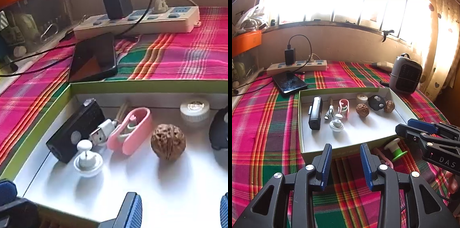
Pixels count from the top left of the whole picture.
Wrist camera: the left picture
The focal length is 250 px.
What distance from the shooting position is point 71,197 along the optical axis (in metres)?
0.20

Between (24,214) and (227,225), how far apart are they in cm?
11.4

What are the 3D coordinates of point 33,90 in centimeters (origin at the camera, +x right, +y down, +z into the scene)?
(-13.4, -4.0, 39.9)

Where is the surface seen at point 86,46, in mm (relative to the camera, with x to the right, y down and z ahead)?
(-54, -122, 441)

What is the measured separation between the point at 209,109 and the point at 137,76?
0.12 meters

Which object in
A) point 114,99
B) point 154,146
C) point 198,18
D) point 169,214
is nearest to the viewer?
point 169,214

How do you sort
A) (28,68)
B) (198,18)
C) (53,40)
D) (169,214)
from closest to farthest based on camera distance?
(169,214) < (198,18) < (28,68) < (53,40)

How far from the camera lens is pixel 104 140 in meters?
0.24

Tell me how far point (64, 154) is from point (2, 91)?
0.29 metres

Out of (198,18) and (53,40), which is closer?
(198,18)

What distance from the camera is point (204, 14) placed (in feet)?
1.47

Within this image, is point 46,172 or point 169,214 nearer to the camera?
point 169,214

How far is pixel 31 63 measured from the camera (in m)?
0.52

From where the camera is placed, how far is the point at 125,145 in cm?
21.3

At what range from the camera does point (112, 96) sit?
272 mm

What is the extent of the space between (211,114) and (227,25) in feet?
0.80

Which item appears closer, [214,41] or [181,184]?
[181,184]

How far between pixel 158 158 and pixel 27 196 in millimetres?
131

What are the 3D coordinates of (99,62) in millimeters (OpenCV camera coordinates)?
(-24, -76, 369)

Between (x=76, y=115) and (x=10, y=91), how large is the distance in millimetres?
247

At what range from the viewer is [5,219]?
0.13 meters

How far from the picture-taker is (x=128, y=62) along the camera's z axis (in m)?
0.36

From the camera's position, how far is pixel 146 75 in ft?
1.03
